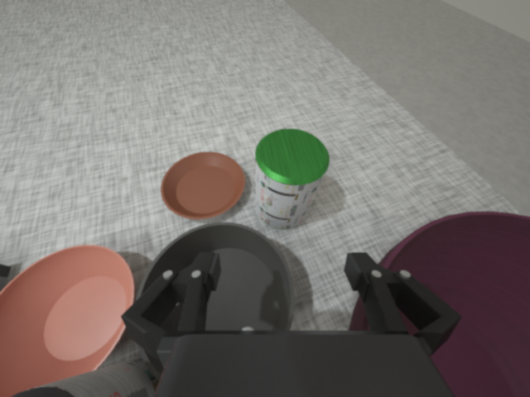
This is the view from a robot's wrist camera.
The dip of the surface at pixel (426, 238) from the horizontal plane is 75°.
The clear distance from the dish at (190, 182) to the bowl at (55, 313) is 7.2 centimeters.
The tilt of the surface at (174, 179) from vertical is 42°.
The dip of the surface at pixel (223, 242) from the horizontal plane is 81°.
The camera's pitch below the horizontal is 59°.
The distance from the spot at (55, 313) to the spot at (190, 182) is 20.1 centimeters.
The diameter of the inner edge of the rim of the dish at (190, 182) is 10.8 centimeters.
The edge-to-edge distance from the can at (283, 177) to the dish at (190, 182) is 1.8 centimeters.
